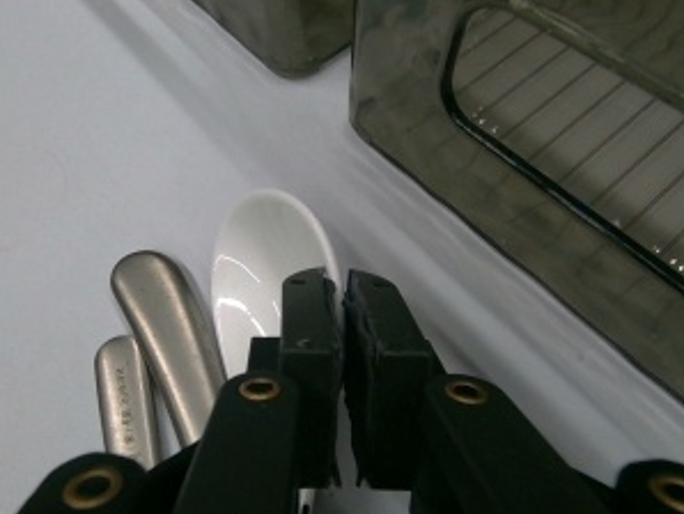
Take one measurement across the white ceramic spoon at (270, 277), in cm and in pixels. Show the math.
True span ≈ 3.0 cm
Edge pixels: (211, 291), (336, 262)
Span in the image = √((336 - 211)² + (291 - 262)²) = 128 px
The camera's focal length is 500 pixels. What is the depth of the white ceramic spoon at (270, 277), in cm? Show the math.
Distance from the camera = focal length × true span / span in the image = 500 × 3.0 / 128 = 11.7 cm
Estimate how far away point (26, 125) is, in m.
0.163
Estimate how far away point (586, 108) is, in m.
0.148
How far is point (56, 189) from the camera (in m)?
0.150
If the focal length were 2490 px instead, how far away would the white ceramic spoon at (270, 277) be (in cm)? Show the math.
Distance from the camera = focal length × true span / span in the image = 2490 × 3.0 / 128 = 58.4 cm
